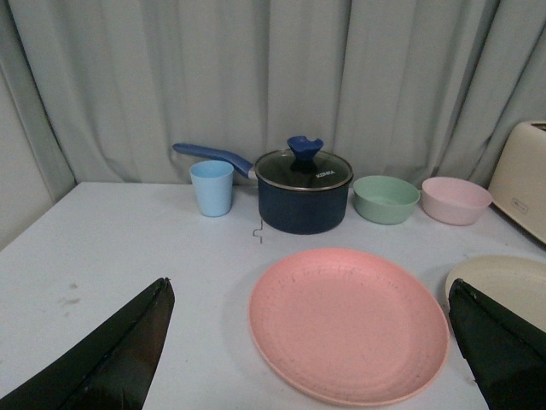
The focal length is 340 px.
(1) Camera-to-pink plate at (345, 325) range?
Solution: Approx. 41.6 centimeters.
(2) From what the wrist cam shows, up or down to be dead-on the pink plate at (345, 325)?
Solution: Down.
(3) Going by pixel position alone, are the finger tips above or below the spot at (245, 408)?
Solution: Above.
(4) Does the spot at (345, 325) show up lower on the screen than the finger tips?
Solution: Yes.
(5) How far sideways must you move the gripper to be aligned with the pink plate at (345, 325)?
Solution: Right by 8.1 centimeters.
